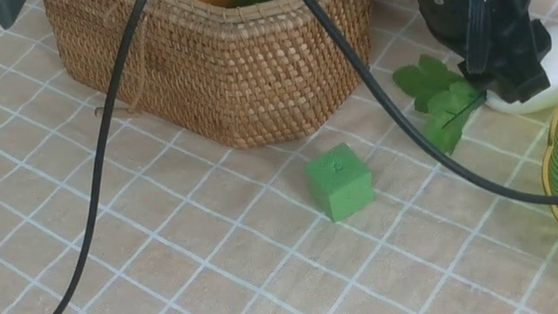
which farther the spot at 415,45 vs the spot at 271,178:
the spot at 415,45
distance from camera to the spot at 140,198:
59 cm
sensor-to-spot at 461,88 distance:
56 cm
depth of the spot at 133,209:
58 cm
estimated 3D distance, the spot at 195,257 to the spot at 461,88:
22 cm
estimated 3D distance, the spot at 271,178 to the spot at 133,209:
11 cm
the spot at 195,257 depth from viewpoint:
55 cm
